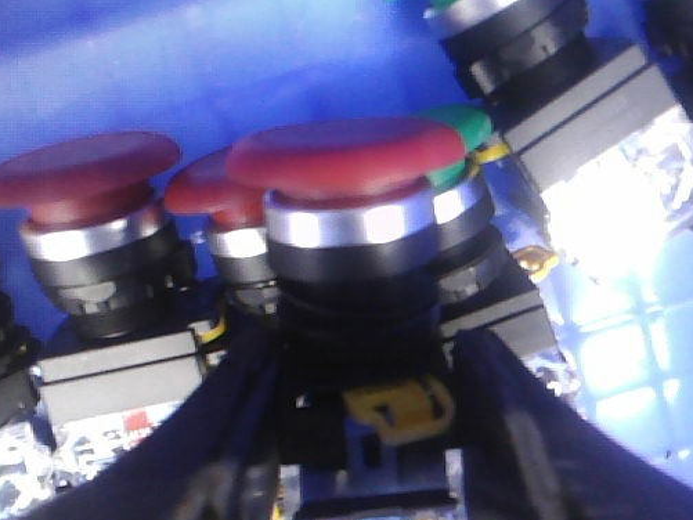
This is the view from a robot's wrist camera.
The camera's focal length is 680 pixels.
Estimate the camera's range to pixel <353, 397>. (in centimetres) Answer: 11.2 cm
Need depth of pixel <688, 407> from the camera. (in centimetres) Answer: 19.9 cm
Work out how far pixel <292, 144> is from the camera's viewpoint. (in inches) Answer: 4.2 in
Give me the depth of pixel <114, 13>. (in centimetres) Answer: 14.8 cm
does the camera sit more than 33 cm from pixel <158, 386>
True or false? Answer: false
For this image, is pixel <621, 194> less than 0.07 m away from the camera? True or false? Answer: false
